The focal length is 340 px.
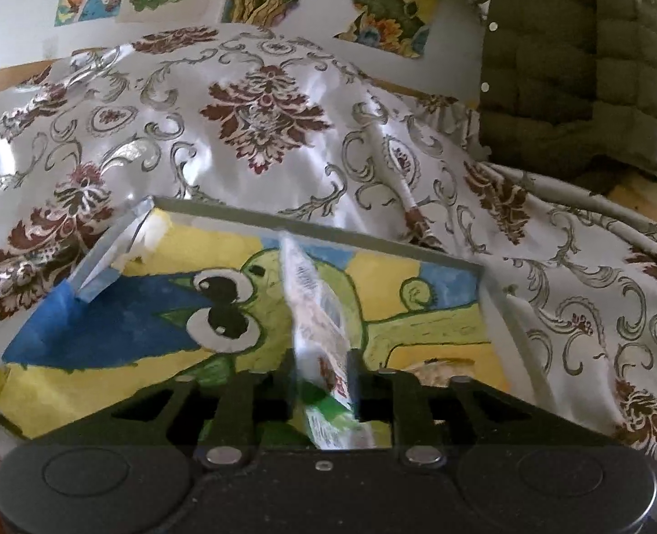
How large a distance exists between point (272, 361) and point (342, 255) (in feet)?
0.442

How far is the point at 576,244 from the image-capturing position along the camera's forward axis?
14.84 inches

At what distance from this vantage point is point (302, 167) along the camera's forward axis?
0.375 metres

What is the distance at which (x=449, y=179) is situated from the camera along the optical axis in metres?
0.427

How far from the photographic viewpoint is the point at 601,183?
1.363ft

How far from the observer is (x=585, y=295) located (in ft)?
0.991

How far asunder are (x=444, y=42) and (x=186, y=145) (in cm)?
78.4

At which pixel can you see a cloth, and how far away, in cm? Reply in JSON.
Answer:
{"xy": [265, 112], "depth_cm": 39.3}

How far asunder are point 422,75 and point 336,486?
38.16 inches

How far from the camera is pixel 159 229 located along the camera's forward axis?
0.290 m

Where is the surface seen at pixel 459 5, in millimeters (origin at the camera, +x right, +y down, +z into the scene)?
(363, -724, 676)

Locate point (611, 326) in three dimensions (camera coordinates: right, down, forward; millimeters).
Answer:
(327, 65, 285)

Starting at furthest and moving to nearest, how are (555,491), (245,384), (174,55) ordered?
(174,55) > (245,384) > (555,491)

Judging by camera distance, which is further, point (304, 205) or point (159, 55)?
point (159, 55)

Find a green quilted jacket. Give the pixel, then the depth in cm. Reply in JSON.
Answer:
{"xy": [575, 67], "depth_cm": 39.3}

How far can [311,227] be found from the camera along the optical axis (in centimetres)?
32.4

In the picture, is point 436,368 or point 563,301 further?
point 563,301

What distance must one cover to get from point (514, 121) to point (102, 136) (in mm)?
664

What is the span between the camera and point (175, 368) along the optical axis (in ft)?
0.660
